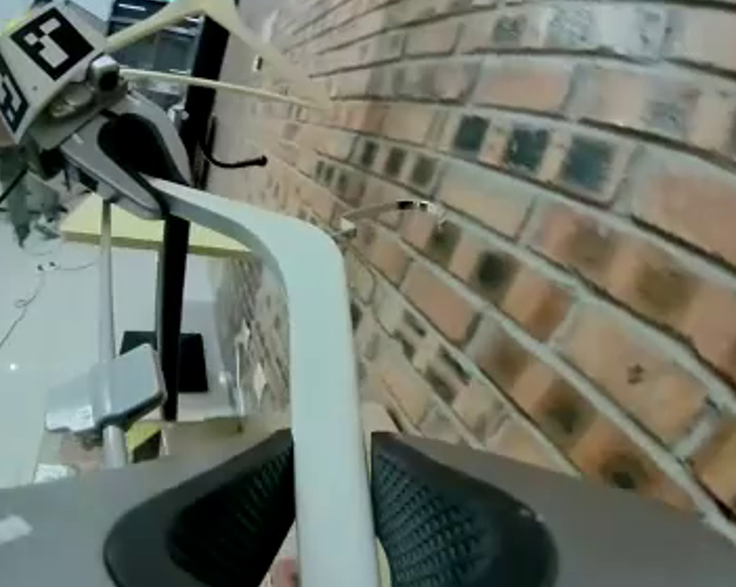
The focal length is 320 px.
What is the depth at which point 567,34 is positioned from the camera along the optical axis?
22.0 centimetres

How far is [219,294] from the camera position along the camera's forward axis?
1689 mm

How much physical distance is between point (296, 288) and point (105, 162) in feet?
0.654

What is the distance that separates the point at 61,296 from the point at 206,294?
2.967ft

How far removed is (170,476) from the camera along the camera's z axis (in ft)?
0.216

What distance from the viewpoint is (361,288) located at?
497 millimetres

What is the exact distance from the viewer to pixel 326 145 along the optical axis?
0.634 meters

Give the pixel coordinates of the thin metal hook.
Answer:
(384,208)

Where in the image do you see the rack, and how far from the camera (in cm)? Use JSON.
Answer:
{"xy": [202, 57], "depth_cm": 37.6}

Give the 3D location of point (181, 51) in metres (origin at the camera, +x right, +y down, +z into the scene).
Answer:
(-2.774, -3.708, 3.599)

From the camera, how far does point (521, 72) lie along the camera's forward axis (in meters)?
0.266

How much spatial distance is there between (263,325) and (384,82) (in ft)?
2.464

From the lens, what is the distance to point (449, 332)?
346 mm

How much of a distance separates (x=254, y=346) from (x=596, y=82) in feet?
3.473

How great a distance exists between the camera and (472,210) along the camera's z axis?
325mm

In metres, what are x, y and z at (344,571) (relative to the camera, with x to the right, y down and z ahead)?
(-0.006, 0.092, 0.087)

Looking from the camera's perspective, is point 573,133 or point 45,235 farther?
point 45,235

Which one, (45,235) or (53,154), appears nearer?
(53,154)

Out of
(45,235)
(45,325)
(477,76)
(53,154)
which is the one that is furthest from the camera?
(45,235)
